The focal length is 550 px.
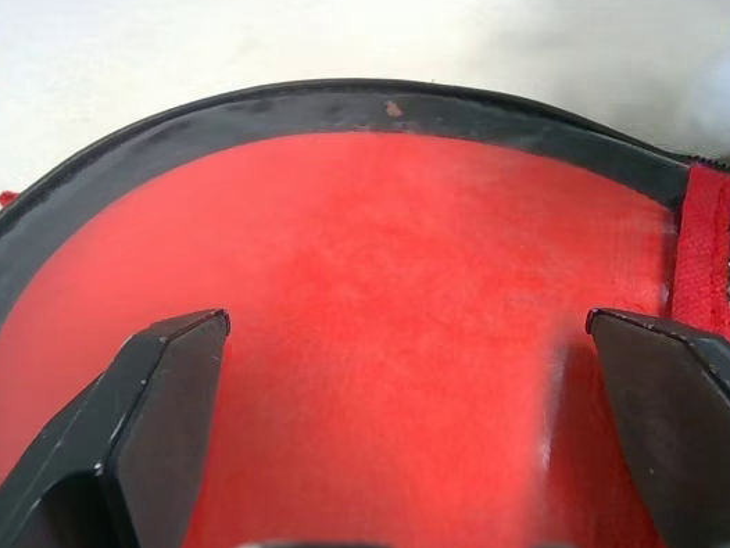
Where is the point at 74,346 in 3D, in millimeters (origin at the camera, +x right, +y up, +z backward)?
(-61, -15, -113)

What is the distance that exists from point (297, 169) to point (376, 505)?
0.300 feet

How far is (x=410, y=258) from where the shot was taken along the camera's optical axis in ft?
0.418

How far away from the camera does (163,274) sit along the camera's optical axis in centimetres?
12.8

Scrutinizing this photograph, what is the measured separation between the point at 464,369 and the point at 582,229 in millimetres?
49

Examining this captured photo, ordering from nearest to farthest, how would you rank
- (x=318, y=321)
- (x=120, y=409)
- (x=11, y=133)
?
(x=120, y=409), (x=318, y=321), (x=11, y=133)

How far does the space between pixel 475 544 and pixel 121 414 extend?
6.0 centimetres

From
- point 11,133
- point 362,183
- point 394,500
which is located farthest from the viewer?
point 11,133

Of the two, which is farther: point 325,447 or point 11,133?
point 11,133

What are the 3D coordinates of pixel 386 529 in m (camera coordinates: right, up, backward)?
(0.004, -0.043, -0.091)

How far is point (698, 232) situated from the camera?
0.122m

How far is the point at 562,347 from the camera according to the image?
0.110 metres

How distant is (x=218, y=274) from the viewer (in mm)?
127

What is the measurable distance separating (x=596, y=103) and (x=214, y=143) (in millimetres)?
129

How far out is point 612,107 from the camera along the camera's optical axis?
0.186 meters

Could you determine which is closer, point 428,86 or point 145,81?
point 428,86

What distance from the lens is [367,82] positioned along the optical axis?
0.170m

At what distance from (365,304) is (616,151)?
0.265ft

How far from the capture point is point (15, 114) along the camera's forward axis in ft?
0.653

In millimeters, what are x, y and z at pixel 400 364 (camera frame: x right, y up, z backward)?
(7, -18, -109)

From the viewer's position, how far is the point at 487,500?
93 millimetres

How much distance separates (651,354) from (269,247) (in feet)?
0.279

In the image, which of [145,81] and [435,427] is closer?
[435,427]
